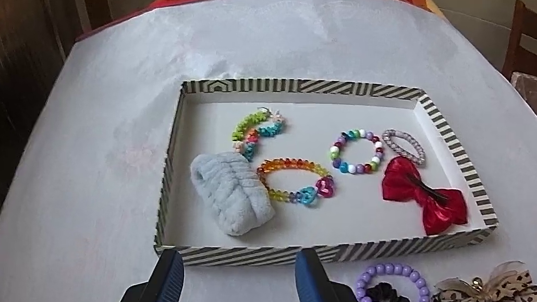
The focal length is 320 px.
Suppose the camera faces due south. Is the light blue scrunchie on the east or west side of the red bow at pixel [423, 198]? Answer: east
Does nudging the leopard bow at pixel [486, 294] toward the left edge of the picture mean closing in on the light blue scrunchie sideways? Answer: yes
